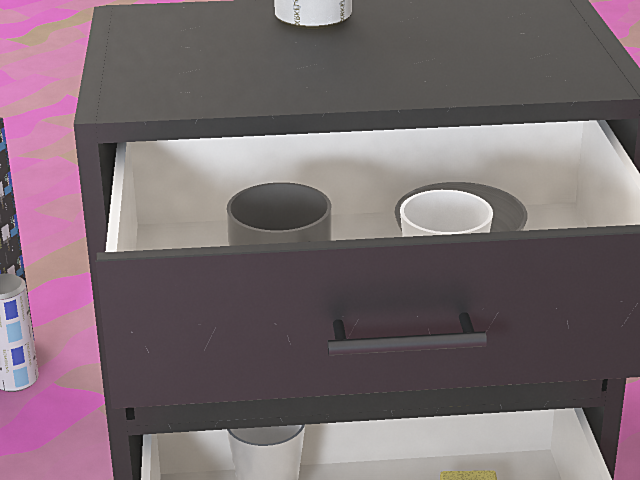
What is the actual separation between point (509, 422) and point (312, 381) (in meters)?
0.454

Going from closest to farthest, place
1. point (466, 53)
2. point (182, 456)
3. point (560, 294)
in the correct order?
1. point (560, 294)
2. point (466, 53)
3. point (182, 456)

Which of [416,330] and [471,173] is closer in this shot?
[416,330]

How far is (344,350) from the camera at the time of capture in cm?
94.5

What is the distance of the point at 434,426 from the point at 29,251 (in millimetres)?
705

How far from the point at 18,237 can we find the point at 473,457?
23.14 inches

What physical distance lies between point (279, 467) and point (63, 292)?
0.555 meters

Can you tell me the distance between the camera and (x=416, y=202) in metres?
1.069

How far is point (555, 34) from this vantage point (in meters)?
1.241

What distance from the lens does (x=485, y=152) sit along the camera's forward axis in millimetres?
1231

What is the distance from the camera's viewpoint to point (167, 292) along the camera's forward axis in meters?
0.950

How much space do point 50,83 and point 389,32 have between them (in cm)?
121.8

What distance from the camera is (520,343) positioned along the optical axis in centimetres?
99.8

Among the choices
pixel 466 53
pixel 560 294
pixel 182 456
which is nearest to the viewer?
pixel 560 294

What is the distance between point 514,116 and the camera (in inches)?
43.71

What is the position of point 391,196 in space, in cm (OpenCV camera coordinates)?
(6.7, -4.1, 124.5)

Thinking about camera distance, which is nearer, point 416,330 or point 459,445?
point 416,330

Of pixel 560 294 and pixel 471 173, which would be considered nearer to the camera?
pixel 560 294

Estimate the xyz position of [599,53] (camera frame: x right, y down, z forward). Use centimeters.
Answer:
(25.1, -16.8, 119.9)

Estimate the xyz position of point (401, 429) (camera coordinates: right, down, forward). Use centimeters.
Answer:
(8.5, 19.7, 138.9)

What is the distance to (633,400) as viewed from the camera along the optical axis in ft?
5.008

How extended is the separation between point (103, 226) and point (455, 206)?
0.297 meters

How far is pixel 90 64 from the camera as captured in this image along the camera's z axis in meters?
1.188
